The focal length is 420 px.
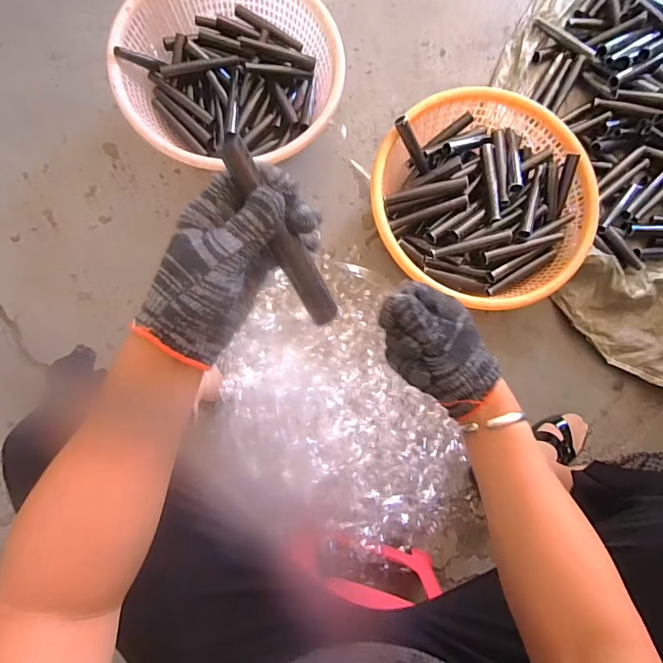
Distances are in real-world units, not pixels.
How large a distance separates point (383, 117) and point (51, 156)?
0.670 metres

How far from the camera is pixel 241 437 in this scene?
2.342ft

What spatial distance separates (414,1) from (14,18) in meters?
0.833

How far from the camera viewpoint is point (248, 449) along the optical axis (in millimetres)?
709

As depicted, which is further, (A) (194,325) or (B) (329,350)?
(B) (329,350)

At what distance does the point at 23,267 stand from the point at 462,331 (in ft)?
2.728

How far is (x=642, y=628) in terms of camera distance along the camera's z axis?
0.291 m

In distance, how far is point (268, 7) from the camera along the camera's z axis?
0.801 meters

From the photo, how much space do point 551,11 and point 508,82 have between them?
0.642 feet

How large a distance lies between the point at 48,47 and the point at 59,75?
0.065 metres

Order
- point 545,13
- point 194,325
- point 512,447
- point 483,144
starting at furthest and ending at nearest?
point 545,13 → point 483,144 → point 512,447 → point 194,325

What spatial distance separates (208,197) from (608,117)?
0.942 meters

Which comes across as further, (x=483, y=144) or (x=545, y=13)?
(x=545, y=13)

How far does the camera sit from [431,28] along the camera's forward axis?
919mm

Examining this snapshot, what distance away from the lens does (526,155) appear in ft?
2.665

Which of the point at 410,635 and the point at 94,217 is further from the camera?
the point at 94,217

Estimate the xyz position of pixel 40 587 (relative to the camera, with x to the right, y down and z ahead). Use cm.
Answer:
(-18.3, 16.0, 26.3)

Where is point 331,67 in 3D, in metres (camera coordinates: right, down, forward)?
(0.001, -0.492, 0.782)

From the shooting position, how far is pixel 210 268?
0.838ft

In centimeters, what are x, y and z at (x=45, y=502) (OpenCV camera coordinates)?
(-18.4, 11.0, 26.9)

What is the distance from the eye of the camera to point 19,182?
2.664 feet

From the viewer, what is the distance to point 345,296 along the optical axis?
79.8cm

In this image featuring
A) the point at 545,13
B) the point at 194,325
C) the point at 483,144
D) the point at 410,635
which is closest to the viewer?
the point at 194,325
